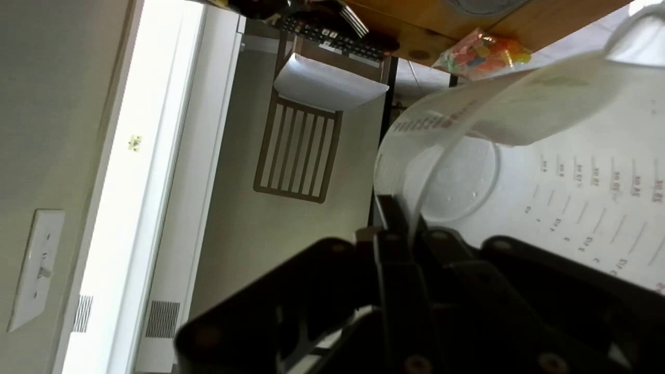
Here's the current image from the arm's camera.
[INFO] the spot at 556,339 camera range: 79 mm
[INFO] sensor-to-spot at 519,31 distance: 420 mm
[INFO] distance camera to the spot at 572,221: 198 mm
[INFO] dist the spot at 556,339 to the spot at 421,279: 35 mm
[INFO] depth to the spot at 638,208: 179 mm
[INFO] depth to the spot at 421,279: 105 mm
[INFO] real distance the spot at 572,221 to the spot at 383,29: 330 mm
